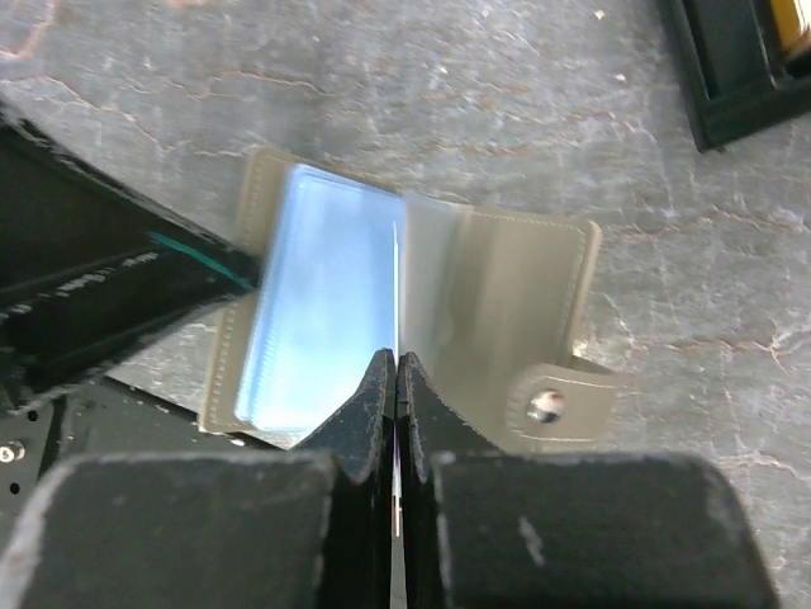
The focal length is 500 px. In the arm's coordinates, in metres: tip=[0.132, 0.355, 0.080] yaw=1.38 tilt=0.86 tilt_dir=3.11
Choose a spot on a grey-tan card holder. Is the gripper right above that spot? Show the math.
Grey-tan card holder: at (507, 292)
Where the gripper would land: (427, 341)
Error right in the image ~ 0.033 m
Error up in the image ~ 0.022 m
Image right, in the arm's axes = (cos(yaw), sin(yaw)) = (cos(1.38), sin(1.38)) = (0.190, 0.982)
Image up, in the arm's axes = (-sin(yaw), cos(yaw)) = (-0.982, 0.190)
Move = error right * image right + error up * image up = 0.033 * (0.190, 0.982) + 0.022 * (-0.982, 0.190) = (-0.015, 0.037) m
Goal = tip + move = (0.132, 0.355) + (-0.015, 0.037) = (0.117, 0.392) m
Length of the move = sqrt((-0.015)**2 + 0.037**2) = 0.040 m
Lined up (within 0.02 m)? 0.040 >= 0.02, so no
